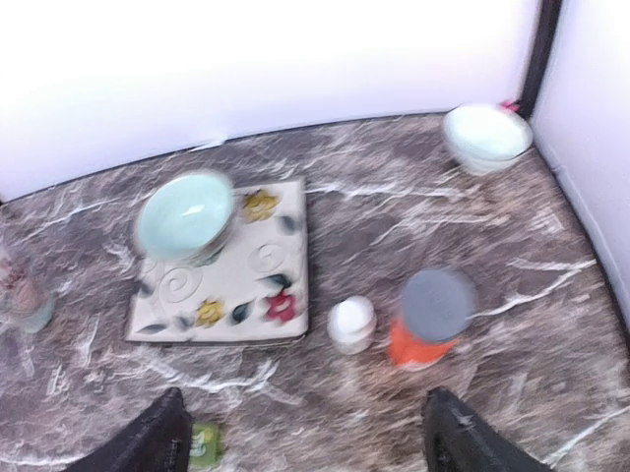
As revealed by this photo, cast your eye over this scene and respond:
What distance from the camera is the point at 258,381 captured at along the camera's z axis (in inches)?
11.90

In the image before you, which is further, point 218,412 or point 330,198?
point 330,198

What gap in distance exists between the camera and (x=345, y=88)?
485 millimetres

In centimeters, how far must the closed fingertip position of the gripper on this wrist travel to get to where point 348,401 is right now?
21.3

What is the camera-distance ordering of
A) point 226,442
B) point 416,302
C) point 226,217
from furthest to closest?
point 226,217 → point 226,442 → point 416,302

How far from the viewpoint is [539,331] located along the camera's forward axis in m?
0.276

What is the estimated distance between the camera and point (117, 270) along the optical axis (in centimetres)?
40.9

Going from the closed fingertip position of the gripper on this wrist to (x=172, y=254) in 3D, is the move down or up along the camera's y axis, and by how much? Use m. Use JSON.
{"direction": "up", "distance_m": 0.033}

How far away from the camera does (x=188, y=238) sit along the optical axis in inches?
14.65

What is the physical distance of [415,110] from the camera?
516 mm

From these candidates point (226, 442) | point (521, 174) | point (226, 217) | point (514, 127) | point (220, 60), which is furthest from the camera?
point (220, 60)

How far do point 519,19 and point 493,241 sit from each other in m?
0.355

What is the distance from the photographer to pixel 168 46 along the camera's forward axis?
406 mm

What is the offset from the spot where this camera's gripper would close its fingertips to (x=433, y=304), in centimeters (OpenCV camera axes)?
(8.4, -0.7, 11.6)

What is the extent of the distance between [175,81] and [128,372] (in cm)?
41.2

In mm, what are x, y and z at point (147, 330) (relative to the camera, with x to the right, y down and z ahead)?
(-174, 104, 334)

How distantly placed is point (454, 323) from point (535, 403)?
160 mm

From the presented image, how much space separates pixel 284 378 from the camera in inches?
11.86

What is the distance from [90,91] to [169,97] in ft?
0.475

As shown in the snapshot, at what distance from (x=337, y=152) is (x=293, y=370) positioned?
29.9 centimetres

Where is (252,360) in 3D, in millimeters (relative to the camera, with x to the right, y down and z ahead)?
(-53, 122, 315)

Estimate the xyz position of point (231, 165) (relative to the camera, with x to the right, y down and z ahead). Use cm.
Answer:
(-11.0, -10.5, 48.5)

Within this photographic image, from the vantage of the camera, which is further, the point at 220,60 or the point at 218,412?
the point at 220,60

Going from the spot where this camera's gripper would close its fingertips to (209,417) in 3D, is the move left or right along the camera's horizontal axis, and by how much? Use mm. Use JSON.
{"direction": "left", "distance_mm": 94}

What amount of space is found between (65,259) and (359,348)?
45.8 centimetres

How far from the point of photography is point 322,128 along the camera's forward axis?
504 millimetres

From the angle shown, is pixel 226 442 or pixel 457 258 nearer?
pixel 226 442
